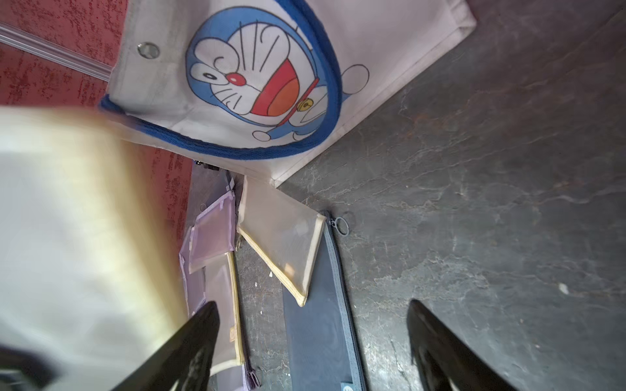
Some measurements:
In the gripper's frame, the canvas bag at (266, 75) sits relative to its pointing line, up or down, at 8.7 centimetres up.
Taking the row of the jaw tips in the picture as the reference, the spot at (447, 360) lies below it.
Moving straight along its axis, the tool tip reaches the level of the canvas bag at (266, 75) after 15.6 centimetres.
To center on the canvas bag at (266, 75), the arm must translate left.
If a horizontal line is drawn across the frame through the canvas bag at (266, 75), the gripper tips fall below it.
